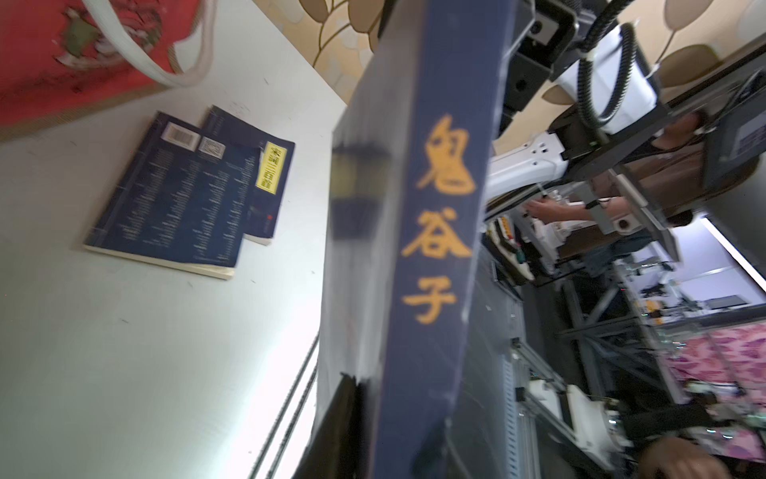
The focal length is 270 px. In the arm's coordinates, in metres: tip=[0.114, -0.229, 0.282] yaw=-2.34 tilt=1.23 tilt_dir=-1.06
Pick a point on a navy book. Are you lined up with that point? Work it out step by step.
Navy book: at (174, 215)
Where the gripper would land, going straight down: (211, 433)
Gap right in the picture ≈ -0.112 m
Gap up in the picture ≈ 0.187 m
Picture right, in the arm's axes = (cos(yaw), sin(yaw)) = (cos(-2.34), sin(-2.34)) = (-0.696, -0.718)
Picture up, in the arm's axes = (-sin(yaw), cos(yaw)) = (0.718, -0.696)
Move = gap right × picture right + gap up × picture up = -0.112 × (-0.696, -0.718) + 0.187 × (0.718, -0.696) = (0.212, -0.050) m
Goal = tip + move = (0.114, -0.229) + (0.212, -0.050) = (0.326, -0.279) m
Length of the move = √(0.212² + (-0.050)²) = 0.218 m
Lined up (within 0.02 m)? 0.218 ≥ 0.02, so no
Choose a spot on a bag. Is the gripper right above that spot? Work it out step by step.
Bag: at (68, 75)
Where the gripper would land, going straight down: (211, 433)
Gap right in the picture ≈ -0.229 m
Gap up in the picture ≈ 0.248 m
Picture right, in the arm's axes = (cos(yaw), sin(yaw)) = (cos(-2.34), sin(-2.34)) = (-0.696, -0.718)
Picture up, in the arm's axes = (-sin(yaw), cos(yaw)) = (0.718, -0.696)
Move = gap right × picture right + gap up × picture up = -0.229 × (-0.696, -0.718) + 0.248 × (0.718, -0.696) = (0.337, -0.008) m
Goal = tip + move = (0.114, -0.229) + (0.337, -0.008) = (0.451, -0.237) m
Length of the move = √(0.337² + (-0.008)²) = 0.337 m
Lined up (within 0.02 m)? 0.337 ≥ 0.02, so no
